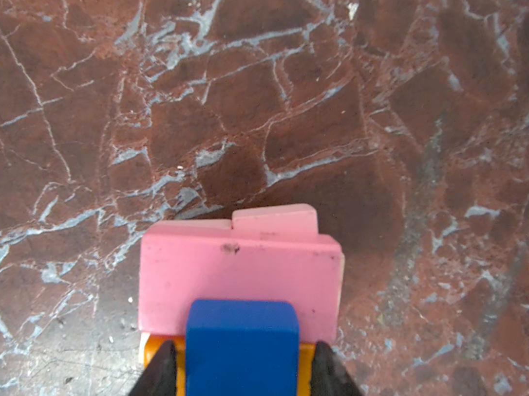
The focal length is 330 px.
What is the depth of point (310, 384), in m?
0.096
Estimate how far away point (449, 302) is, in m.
0.146
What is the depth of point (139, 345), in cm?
14.6
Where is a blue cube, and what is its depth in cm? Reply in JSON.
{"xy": [240, 369], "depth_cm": 8.5}
